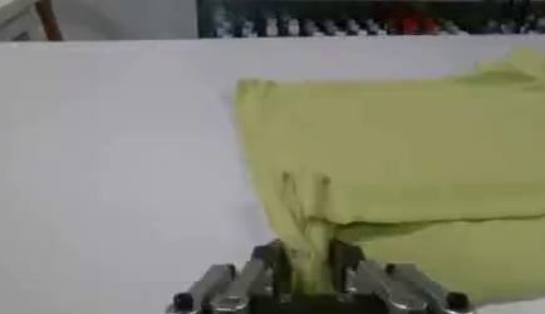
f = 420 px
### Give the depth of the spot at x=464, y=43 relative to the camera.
0.576 m

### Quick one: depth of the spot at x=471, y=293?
0.211 m

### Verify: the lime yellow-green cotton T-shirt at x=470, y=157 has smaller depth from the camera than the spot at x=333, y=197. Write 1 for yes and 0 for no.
0

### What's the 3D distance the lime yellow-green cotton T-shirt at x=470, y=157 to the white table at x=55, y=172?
0.310 m

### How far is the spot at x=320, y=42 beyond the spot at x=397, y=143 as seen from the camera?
0.219 m

